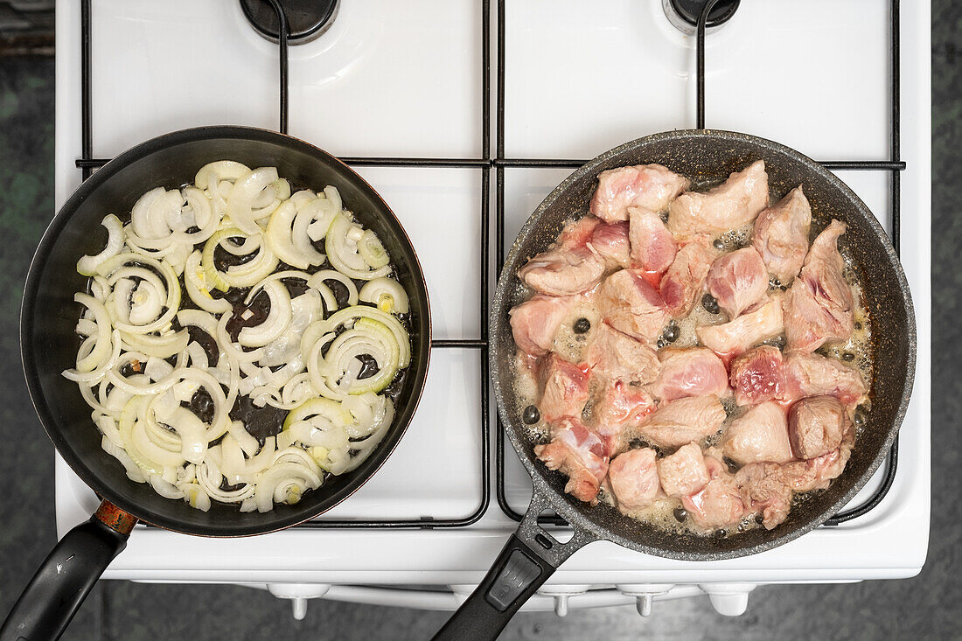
Measured from the camera, the frying pan at (604, 518) is 22.6 inches away.
The raw pork piece at (819, 296) appears at a camera distance of 22.4 inches.
The sizzling meat in pan at (693, 351) sits 22.5 inches from the camera.
The pan handle at (512, 579) appears at a camera distance of 20.6 inches.
Seen from the camera, the point at (163, 231) lies at a depth of 22.7 inches.
From where the picture was taken, the point at (843, 323) is about 22.4 inches away.
